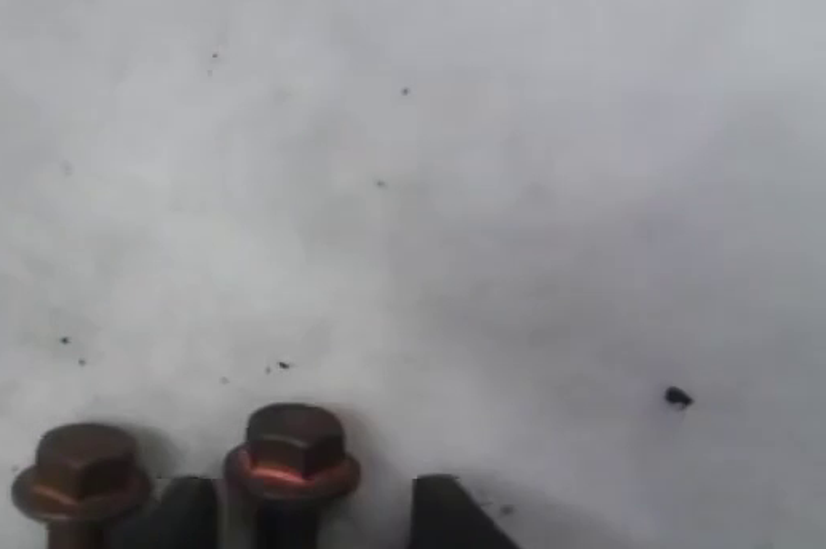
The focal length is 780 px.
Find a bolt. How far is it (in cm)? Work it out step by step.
Location: (85, 482)
Edge pixels: (21, 473), (105, 537)
Size in the image = √((105 - 21)² + (537 - 473)²) = 106 px
True size ≈ 1.7 cm
Distance from the camera = focal length · true size / size in the image = 780 · 1.7 / 106 = 12.5 cm
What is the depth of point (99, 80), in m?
0.12
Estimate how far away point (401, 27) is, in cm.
12.0
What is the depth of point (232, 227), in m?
0.12
